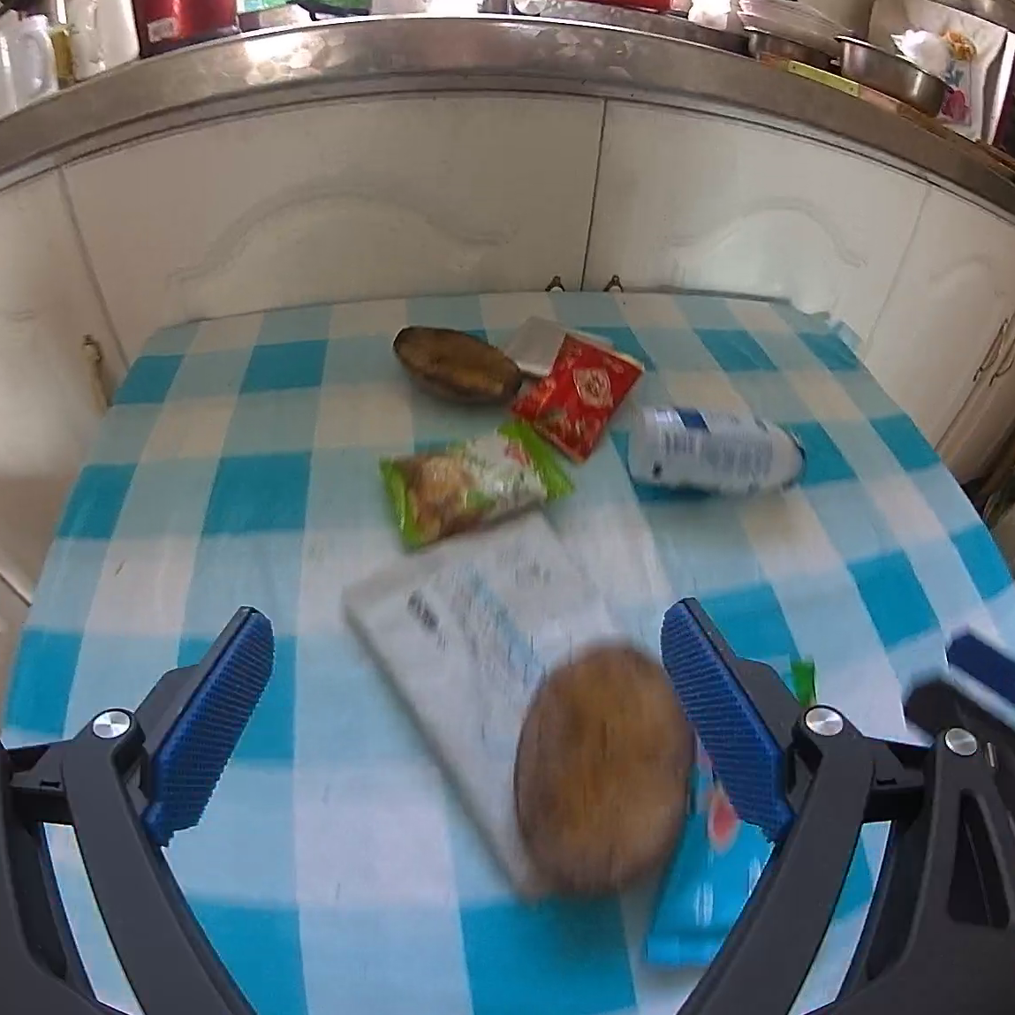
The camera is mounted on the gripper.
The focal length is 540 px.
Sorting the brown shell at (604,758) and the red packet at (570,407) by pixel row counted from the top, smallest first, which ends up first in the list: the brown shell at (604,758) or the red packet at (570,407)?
The red packet.
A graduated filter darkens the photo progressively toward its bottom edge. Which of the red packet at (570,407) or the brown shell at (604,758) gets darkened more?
The brown shell.
